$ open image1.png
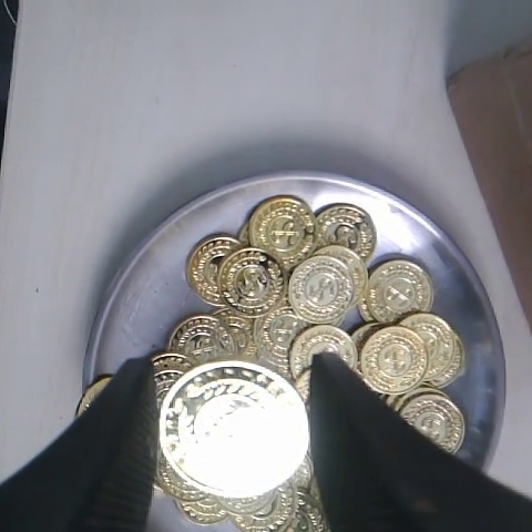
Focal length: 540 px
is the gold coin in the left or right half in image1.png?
right
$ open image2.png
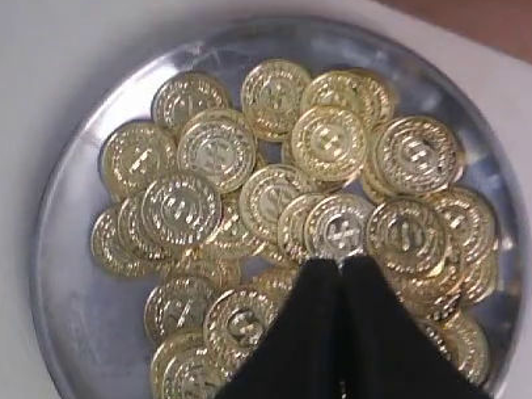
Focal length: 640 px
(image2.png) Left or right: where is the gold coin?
left
